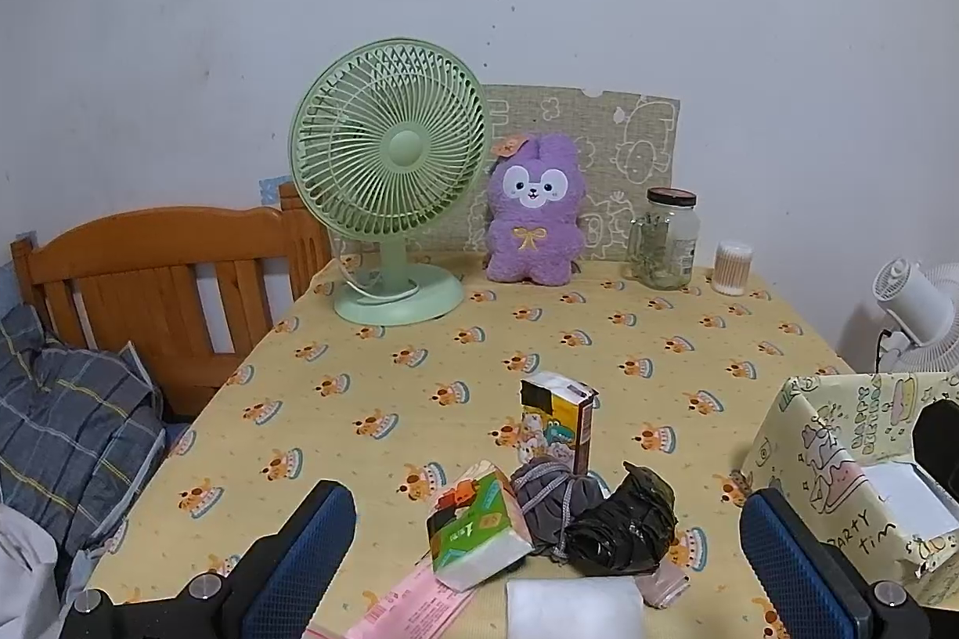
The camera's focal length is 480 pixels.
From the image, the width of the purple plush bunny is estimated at 131 millimetres.
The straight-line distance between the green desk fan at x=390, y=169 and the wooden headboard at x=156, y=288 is 672 millimetres.
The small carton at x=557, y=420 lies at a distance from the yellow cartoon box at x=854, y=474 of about 188 millimetres.
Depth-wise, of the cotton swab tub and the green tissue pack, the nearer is the green tissue pack.
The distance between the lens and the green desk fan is 425 millimetres.
